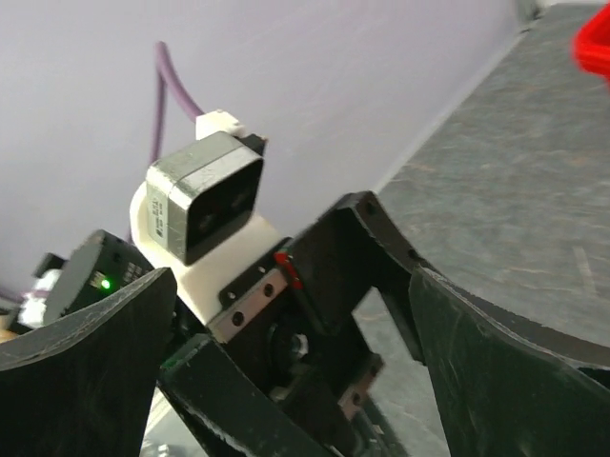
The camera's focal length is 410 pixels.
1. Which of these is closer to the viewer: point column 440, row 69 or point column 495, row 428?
point column 495, row 428
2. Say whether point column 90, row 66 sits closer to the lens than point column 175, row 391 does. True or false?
false
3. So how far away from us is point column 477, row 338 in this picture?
9.5 centimetres
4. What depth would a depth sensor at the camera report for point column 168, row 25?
58.1 centimetres
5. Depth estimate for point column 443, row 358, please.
11.7 centimetres
